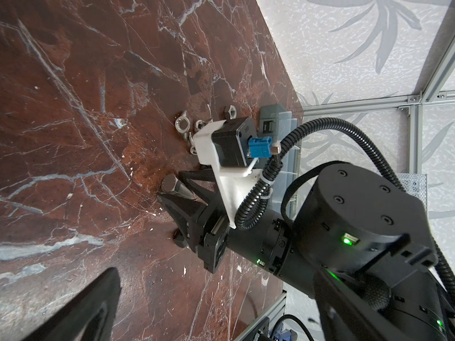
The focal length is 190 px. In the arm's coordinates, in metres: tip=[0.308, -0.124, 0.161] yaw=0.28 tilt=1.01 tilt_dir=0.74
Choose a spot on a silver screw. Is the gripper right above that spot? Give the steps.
Silver screw: pixel (173, 186)
Spot straight below the gripper: (84, 220)
Offset right in the picture ≈ 0.088 m
Offset up in the picture ≈ 0.019 m
Picture right, in the arm's axes = (cos(yaw), sin(yaw)) = (cos(0.28), sin(0.28)) = (0.961, 0.276)
Picture up, in the arm's axes = (-sin(yaw), cos(yaw)) = (-0.276, 0.961)
Move = offset right × picture right + offset up × picture up = 0.088 × (0.961, 0.276) + 0.019 × (-0.276, 0.961) = (0.079, 0.043) m
New position = tip + move = (0.308, -0.124) + (0.079, 0.043) = (0.387, -0.081) m
Distance to move = √(0.079² + 0.043²) = 0.090 m
Lined up (within 0.02 m)? 0.090 ≥ 0.02, so no
